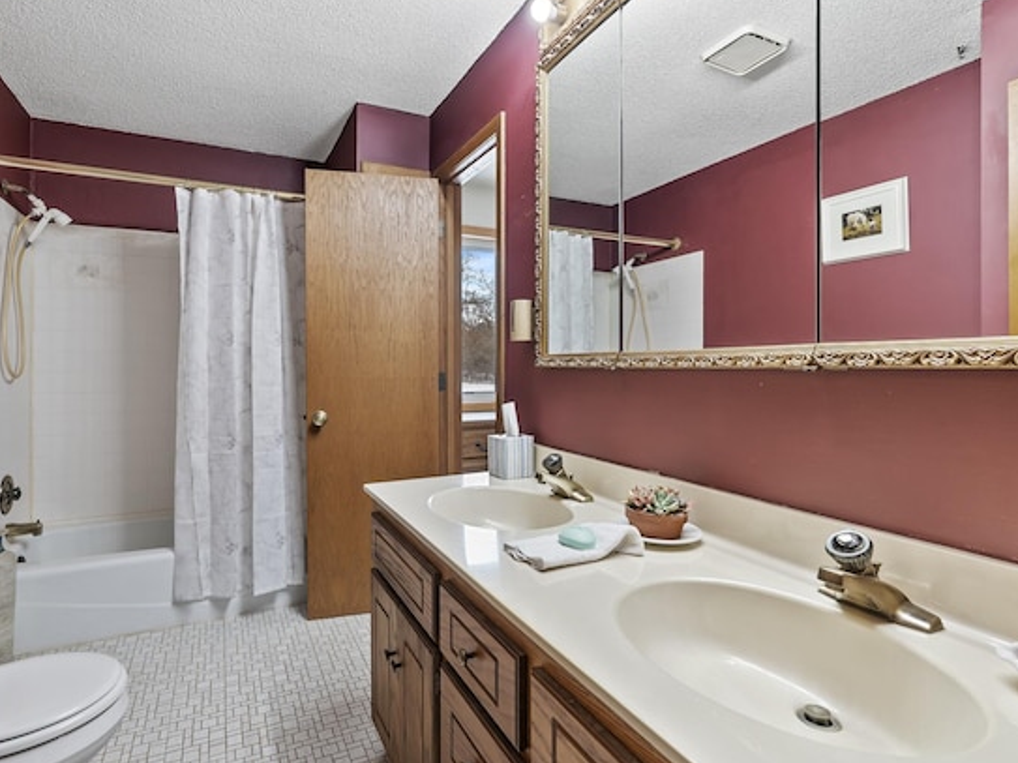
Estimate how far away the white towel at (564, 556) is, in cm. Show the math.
Edges: (506, 553), (638, 532)
True size ≈ 24.7 cm
Size in the image = sqrt((638 - 506)^2 + (553 - 532)^2) = 134 px
Focal length ≈ 530 px
Distance = focal length * true size / size in the image = 530 * 24.7 / 134 = 97.7 cm
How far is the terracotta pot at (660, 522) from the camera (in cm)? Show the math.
Edges: (626, 516), (688, 521)
True size ≈ 12.2 cm
Size in the image = sqrt((688 - 626)^2 + (521 - 516)^2) = 62 px
Distance = focal length * true size / size in the image = 530 * 12.2 / 62 = 104.3 cm
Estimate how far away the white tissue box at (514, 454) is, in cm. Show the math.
Edges: (486, 456), (535, 456)
True size ≈ 15.4 cm
Size in the image = 535 - 486 = 49 px
Distance = focal length * true size / size in the image = 530 * 15.4 / 49 = 166.6 cm
